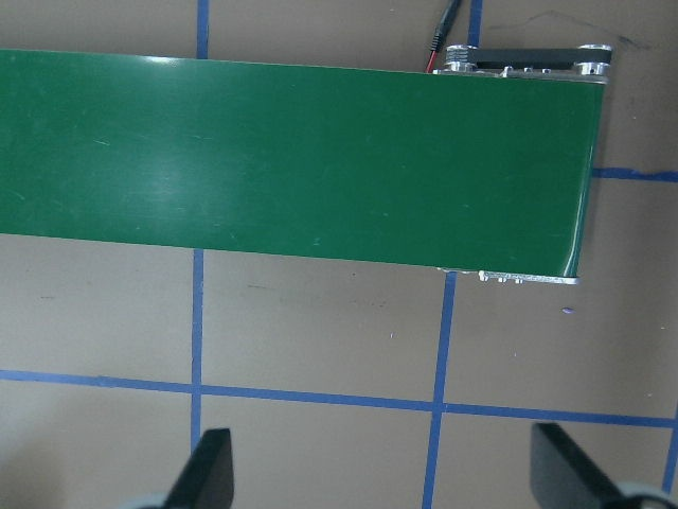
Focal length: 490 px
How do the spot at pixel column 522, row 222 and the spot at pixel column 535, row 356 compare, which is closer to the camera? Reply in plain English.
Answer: In the depth comparison of the spot at pixel column 522, row 222 and the spot at pixel column 535, row 356, the closer one is the spot at pixel column 522, row 222.
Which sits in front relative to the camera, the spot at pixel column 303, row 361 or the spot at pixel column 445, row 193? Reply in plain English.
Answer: Comparing how far the spot at pixel column 303, row 361 and the spot at pixel column 445, row 193 are from the camera, the nearer is the spot at pixel column 445, row 193.
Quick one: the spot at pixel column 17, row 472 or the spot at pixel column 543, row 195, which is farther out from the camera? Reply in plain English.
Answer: When the spot at pixel column 543, row 195 and the spot at pixel column 17, row 472 are compared by camera distance, the farther is the spot at pixel column 17, row 472.
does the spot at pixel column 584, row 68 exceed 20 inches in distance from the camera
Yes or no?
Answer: no
